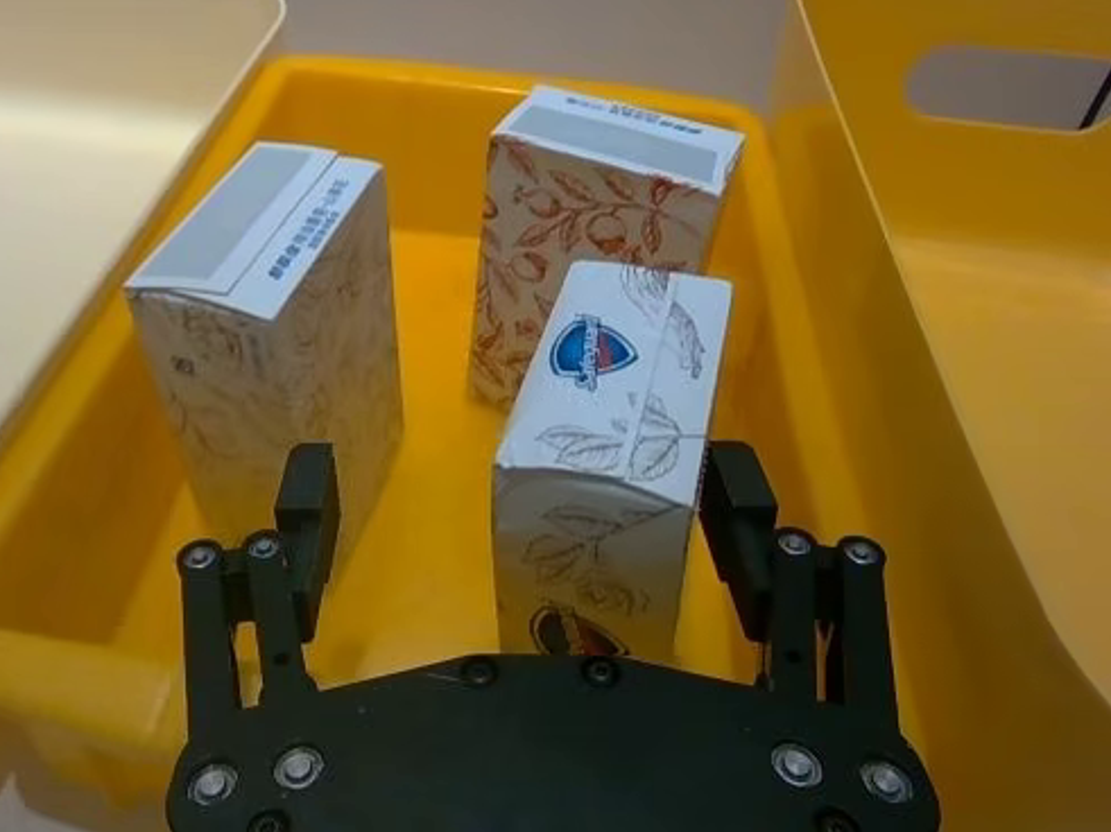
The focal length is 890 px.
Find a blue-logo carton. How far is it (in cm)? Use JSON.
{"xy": [612, 432], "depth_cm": 15.4}
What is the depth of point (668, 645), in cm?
16.9
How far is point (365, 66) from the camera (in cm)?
33.0
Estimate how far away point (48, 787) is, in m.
0.201
